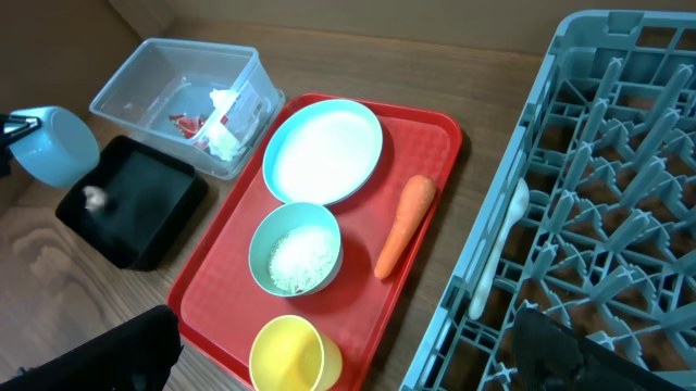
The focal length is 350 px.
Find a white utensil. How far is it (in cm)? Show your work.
Pixel: (520, 196)
Opposite edges: (473, 319), (526, 185)
Span in pixels = √((526 − 473)² + (319 − 185)²) = 144 px
Real span ≈ 14.9 cm
Distance = focal length × real span ÷ span in pixels = 350 × 14.9 ÷ 144 = 36.2 cm
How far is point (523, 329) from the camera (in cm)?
8.9
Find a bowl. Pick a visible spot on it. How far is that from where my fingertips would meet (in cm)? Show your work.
Where the fingertips would meet: pixel (343, 324), depth ≈ 9.5 cm
Bowl: pixel (298, 215), depth ≈ 45.4 cm
Forward = object depth − fingertip depth = 45.4 − 9.5 = 35.9 cm
Right of the fingertips ≈ -5.9 cm
Down from the fingertips ≈ -0.8 cm
Distance = √(forward² + right² + down²) = √(35.9² + (-5.9)² + (-0.8)²) = 36.4 cm
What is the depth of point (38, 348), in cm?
53.8
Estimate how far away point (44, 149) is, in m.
0.455
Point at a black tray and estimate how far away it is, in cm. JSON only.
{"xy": [153, 185], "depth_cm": 62.1}
